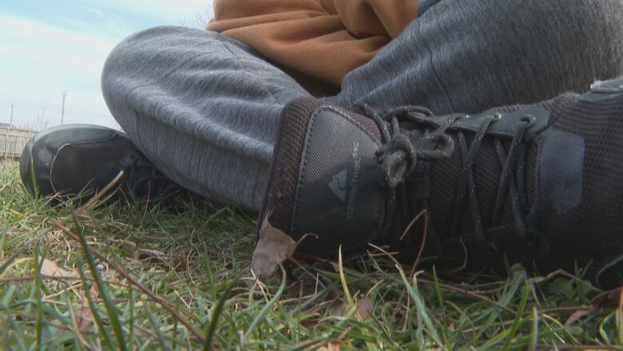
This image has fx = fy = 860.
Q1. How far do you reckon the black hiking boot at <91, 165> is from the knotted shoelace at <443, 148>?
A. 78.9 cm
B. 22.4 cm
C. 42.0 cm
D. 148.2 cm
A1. C

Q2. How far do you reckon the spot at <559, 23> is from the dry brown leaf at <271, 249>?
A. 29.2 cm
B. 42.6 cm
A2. A

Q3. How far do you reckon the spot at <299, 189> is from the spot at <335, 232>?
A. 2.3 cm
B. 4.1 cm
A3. B

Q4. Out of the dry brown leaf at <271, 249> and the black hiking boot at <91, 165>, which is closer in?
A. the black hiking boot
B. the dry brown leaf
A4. B

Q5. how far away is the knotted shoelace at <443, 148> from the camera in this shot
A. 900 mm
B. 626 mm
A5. B

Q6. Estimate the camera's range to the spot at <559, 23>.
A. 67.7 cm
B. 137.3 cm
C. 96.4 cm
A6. A

